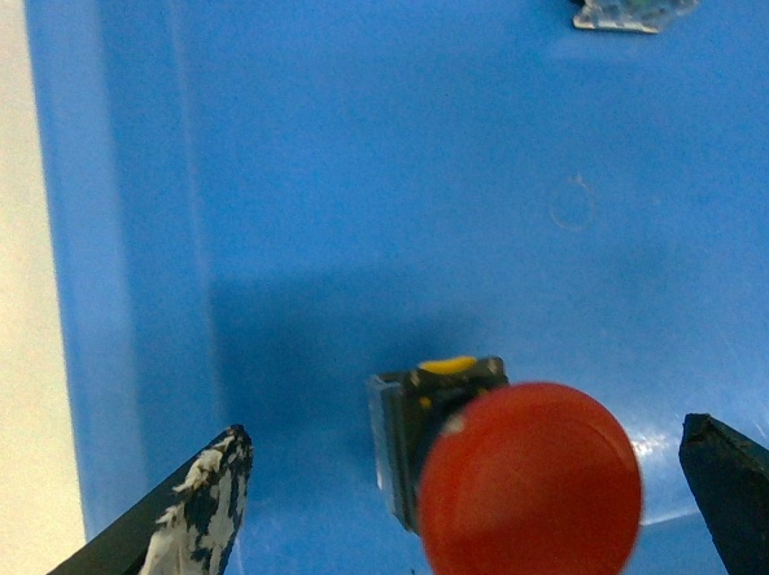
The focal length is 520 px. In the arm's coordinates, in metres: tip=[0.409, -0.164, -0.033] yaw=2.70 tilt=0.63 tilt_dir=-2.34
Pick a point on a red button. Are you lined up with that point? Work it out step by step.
Red button: pixel (529, 516)
Spot straight below the gripper: (472, 444)
Error right in the image ≈ 0.001 m
Error up in the image ≈ -0.006 m
Image right, in the arm's axes = (cos(yaw), sin(yaw)) = (cos(2.70), sin(2.70)) = (-0.904, 0.427)
Image up, in the arm's axes = (-sin(yaw), cos(yaw)) = (-0.427, -0.904)
Move = error right × image right + error up × image up = 0.001 × (-0.904, 0.427) + (-0.006) × (-0.427, -0.904) = (0.002, 0.006) m
Goal = tip + move = (0.409, -0.164) + (0.002, 0.006) = (0.411, -0.158) m
Distance to move = √(0.002² + 0.006²) = 0.006 m
Lined up (within 0.02 m)? 0.006 < 0.02, so yes
